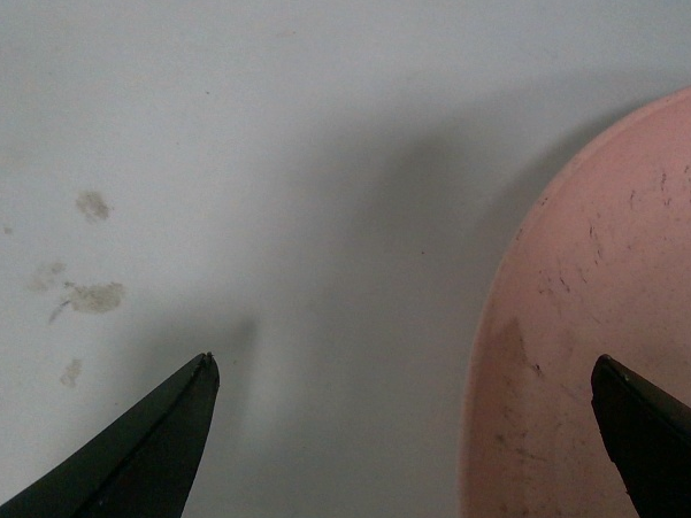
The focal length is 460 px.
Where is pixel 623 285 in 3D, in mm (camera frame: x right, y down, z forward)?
(79, 7, 128)

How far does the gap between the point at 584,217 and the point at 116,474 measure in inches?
4.96

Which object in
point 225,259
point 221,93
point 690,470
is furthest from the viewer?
point 221,93

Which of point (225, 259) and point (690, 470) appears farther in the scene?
point (225, 259)

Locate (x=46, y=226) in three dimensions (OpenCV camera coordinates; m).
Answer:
(-0.091, -0.010, 0.141)

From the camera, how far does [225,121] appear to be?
155mm

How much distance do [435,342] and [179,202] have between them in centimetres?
8.8

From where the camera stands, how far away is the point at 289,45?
0.168 metres

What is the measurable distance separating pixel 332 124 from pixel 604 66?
101mm

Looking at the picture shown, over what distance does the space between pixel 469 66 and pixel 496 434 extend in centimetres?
12.5

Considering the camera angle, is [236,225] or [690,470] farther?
[236,225]

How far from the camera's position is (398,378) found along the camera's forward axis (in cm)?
12.4

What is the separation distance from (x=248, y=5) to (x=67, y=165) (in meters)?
0.089

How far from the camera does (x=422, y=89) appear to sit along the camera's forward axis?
0.525ft

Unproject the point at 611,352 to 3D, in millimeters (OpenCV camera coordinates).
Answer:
(72, 25, 123)

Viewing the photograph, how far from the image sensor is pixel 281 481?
0.114 meters

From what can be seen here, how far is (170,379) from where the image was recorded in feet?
0.291

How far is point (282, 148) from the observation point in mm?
151

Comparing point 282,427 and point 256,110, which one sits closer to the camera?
point 282,427

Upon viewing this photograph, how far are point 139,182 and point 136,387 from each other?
6.4 cm

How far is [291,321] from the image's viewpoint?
0.130 metres

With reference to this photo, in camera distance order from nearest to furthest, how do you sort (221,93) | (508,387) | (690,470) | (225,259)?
1. (690,470)
2. (508,387)
3. (225,259)
4. (221,93)

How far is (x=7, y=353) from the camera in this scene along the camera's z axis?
12.6 centimetres
